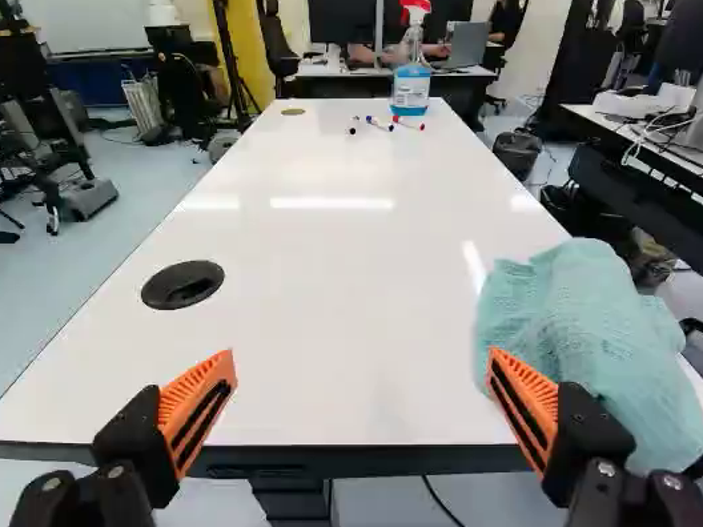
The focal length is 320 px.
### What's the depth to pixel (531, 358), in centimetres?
25.4 cm

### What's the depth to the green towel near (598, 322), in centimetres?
23.6 cm

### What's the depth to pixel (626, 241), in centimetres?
149.7 cm

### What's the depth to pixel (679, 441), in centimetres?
19.1 cm

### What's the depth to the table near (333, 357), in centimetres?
27.8 cm

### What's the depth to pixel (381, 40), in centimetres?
161.9 cm

